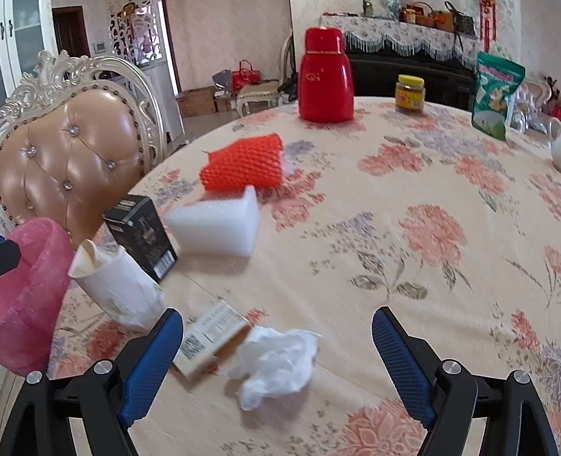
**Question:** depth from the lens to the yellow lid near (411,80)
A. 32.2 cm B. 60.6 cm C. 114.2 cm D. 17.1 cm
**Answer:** B

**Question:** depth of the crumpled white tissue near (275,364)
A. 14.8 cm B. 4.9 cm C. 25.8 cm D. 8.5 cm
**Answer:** A

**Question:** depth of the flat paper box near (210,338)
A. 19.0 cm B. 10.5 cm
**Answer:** A

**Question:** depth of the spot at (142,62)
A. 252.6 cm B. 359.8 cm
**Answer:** A

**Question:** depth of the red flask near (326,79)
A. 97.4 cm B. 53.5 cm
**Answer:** B

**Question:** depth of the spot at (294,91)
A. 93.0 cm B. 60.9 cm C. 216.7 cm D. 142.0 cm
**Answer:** C

